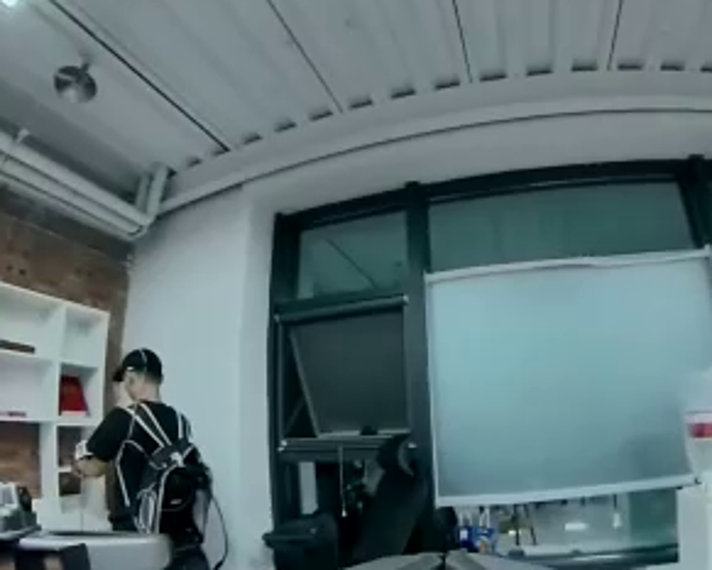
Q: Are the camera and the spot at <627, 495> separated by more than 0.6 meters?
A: yes
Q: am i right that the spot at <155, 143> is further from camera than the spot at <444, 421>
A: yes
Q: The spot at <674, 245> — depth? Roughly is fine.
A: About 1.6 meters.
